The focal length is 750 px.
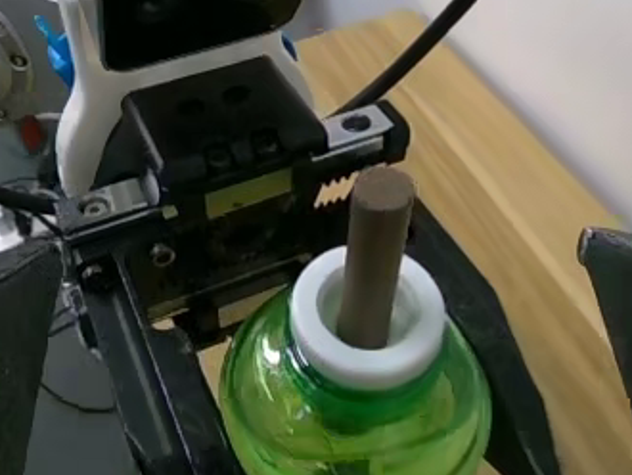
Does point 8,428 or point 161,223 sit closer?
point 8,428

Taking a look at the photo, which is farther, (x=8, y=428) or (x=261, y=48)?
(x=261, y=48)

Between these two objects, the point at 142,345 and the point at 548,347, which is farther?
the point at 548,347

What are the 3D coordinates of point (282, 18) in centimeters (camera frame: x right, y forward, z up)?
(-0.7, 14.1, 4.2)

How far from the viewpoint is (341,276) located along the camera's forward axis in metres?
0.113

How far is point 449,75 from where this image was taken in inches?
23.04

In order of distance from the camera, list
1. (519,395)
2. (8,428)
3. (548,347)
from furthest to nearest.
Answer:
(548,347) > (519,395) > (8,428)

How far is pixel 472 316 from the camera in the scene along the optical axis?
15.3 cm

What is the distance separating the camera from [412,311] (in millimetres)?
112

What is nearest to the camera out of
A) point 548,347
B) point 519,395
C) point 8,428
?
point 8,428

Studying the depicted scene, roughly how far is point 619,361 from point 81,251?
96mm

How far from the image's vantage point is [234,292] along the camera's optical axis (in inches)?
6.65

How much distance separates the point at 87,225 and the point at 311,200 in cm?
4.9

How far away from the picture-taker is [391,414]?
11.3 centimetres

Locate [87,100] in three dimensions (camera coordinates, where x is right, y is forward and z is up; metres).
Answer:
(-0.050, 0.157, 0.029)

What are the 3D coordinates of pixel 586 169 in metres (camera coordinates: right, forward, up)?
(0.168, 0.481, 0.043)

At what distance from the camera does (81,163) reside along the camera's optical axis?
167 millimetres

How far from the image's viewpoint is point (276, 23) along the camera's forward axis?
14.2cm

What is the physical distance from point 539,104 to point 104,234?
42.4 cm

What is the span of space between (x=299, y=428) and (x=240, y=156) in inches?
2.24

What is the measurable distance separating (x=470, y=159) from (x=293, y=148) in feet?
1.215

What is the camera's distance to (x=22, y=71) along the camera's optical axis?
22.5 centimetres

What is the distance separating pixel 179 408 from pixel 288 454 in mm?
25
